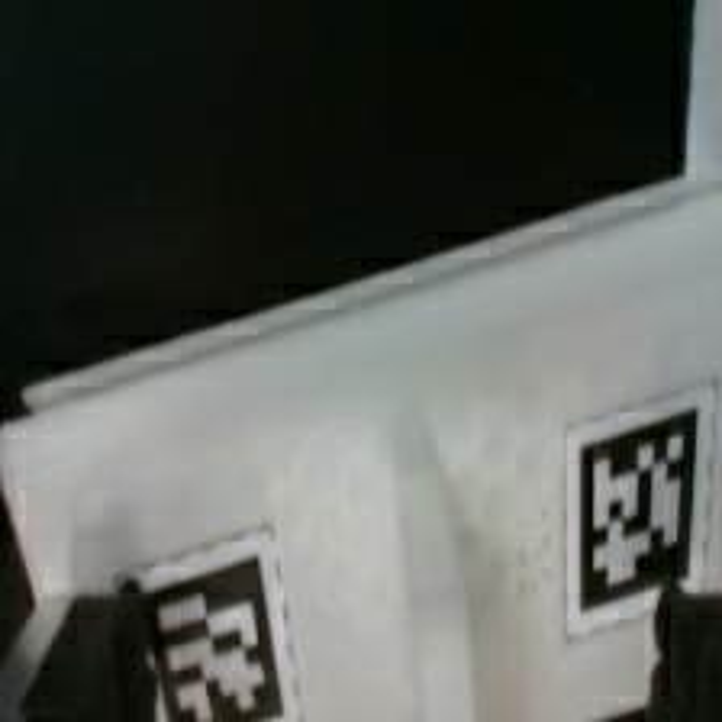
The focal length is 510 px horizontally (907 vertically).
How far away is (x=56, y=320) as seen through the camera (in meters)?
0.085

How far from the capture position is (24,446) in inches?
3.07

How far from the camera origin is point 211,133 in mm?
81

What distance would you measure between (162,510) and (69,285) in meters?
0.026

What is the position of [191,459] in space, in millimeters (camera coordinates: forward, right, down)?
(81, -28, 9)

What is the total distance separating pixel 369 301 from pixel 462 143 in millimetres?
22

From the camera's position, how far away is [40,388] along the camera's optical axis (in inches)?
3.43

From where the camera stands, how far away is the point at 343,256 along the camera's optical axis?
0.087 meters

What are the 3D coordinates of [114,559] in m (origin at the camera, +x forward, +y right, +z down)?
(0.083, -0.041, 0.019)

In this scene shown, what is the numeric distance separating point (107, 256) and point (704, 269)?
9.5 centimetres

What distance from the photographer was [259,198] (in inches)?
3.29

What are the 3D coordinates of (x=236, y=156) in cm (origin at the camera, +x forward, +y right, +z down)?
(8.2, -2.1, -1.8)

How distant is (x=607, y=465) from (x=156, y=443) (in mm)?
74

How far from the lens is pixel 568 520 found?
3.49 inches

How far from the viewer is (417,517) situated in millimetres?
78

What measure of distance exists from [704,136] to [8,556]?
0.431 ft

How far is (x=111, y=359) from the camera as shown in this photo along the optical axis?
8.8cm
